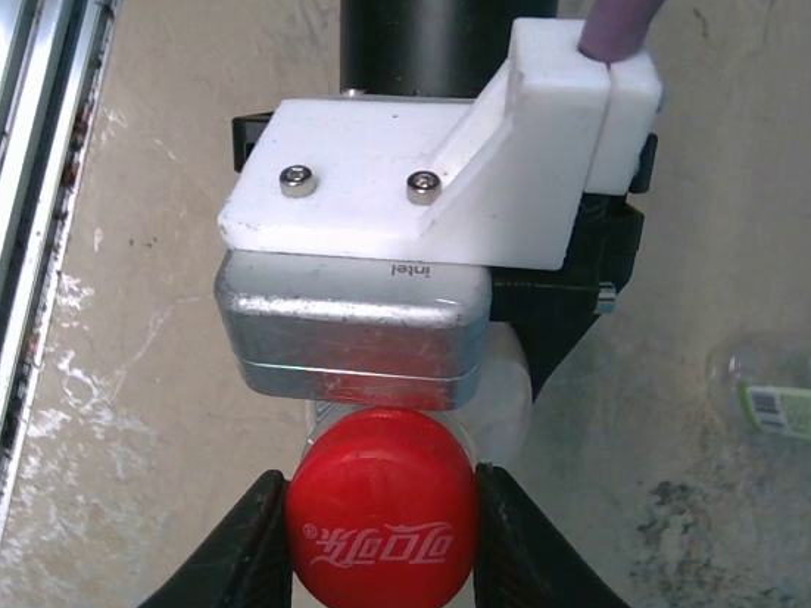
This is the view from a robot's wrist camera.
Q1. To crop away whatever lies beyond the red cap located at 383,502, on the side opposite the bottle located at 789,374, which edge of the image would you trim, left or right?
A1. left

Q2. If a spotlight sweeping sideways lit the bottle located at 789,374 first and then the red cap located at 383,502, which way was it moving, left or right?
A2. left

